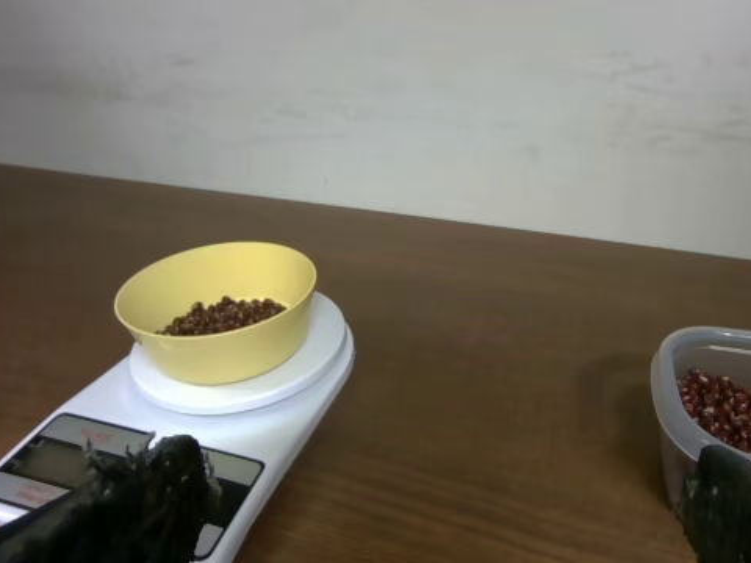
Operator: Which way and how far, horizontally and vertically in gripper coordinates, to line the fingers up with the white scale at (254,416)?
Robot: 0.121 meters left / 0.131 meters down
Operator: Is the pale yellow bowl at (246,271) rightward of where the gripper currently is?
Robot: no
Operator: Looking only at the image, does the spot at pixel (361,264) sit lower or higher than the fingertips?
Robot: higher
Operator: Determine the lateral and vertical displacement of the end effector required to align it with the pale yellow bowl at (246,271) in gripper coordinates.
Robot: 0.155 meters left / 0.079 meters down
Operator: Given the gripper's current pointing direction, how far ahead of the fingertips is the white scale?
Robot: about 0.172 meters
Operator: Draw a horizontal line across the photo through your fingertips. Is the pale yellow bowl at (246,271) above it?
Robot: yes
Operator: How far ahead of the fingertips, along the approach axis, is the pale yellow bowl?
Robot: about 0.273 meters
